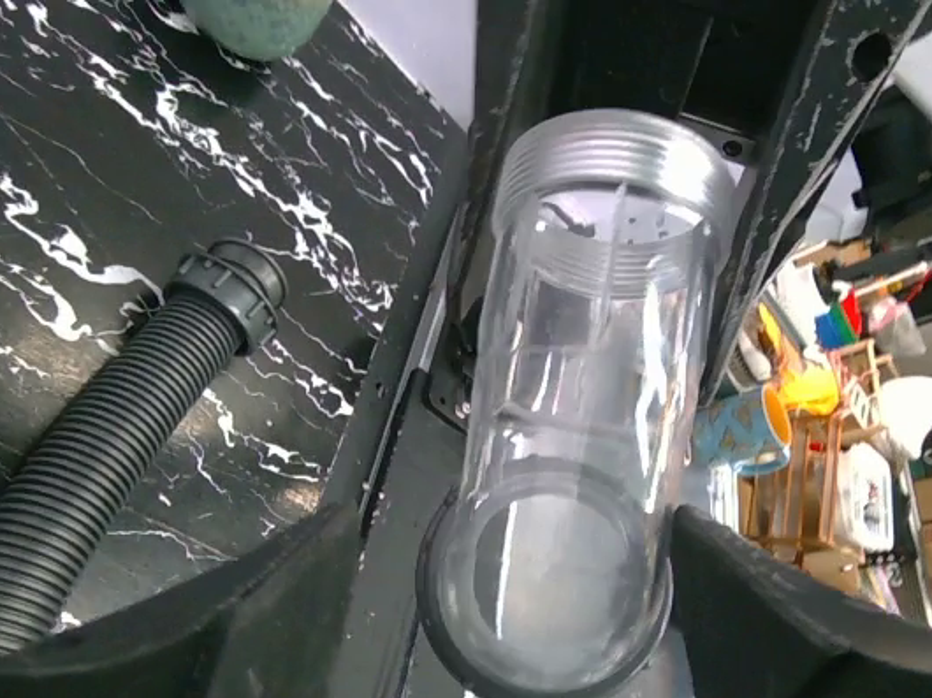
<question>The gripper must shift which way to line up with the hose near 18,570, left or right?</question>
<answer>Left.</answer>
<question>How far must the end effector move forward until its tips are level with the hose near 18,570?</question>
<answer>Approximately 60 millimeters.</answer>
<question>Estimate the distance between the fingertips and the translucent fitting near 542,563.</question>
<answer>Approximately 20 millimeters.</answer>
